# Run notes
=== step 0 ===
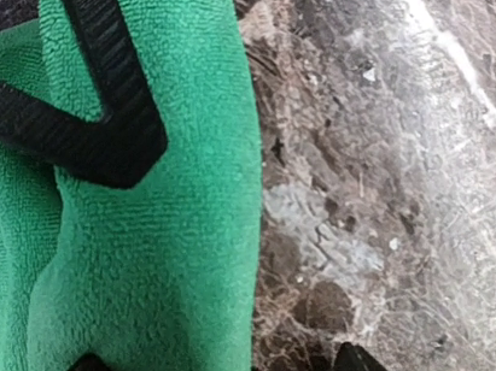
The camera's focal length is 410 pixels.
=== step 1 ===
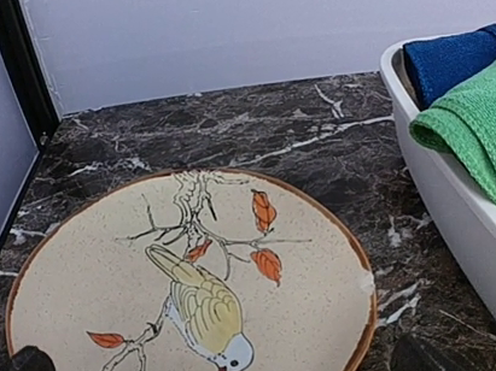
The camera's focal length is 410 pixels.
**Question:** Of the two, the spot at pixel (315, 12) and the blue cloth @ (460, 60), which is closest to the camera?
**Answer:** The blue cloth @ (460, 60)

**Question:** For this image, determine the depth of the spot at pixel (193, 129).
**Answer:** Approx. 38.0 cm

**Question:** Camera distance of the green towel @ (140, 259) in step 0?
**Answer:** Approx. 8.3 cm

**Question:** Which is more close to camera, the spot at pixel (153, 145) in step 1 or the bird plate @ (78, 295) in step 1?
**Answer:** The bird plate @ (78, 295) in step 1

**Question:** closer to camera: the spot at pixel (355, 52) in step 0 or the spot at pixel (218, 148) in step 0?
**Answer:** The spot at pixel (218, 148) in step 0

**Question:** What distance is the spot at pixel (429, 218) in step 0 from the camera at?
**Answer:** Approx. 10.8 cm

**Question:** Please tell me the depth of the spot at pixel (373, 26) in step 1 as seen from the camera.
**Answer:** Approx. 43.8 cm

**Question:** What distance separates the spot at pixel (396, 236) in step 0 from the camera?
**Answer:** Approx. 11.0 cm

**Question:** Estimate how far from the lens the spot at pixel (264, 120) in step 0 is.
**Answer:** Approx. 11.5 cm

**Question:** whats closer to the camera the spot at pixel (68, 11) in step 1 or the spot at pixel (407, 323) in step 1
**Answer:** The spot at pixel (407, 323) in step 1

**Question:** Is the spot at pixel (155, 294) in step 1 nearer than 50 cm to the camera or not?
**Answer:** Yes

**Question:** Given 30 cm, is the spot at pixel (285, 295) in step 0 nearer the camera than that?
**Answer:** Yes

